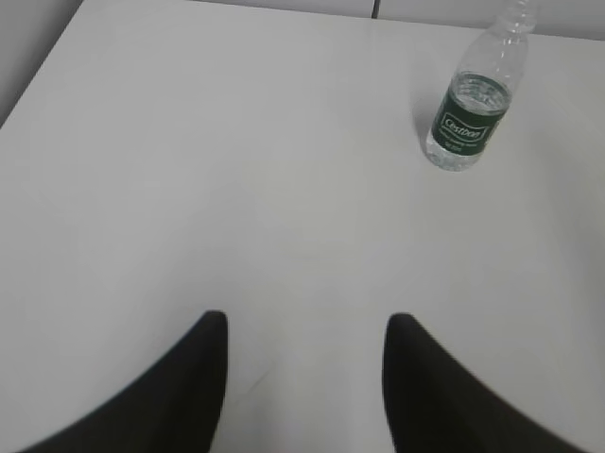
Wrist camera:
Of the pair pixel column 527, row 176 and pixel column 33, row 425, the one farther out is pixel column 527, row 176.
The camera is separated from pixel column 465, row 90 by 42.9 cm.
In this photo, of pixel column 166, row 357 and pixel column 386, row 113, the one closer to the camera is pixel column 166, row 357.
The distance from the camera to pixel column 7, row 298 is 35.6 cm.
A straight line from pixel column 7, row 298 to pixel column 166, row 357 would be 33.2 cm long.
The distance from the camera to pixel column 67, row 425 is 30.5 cm.
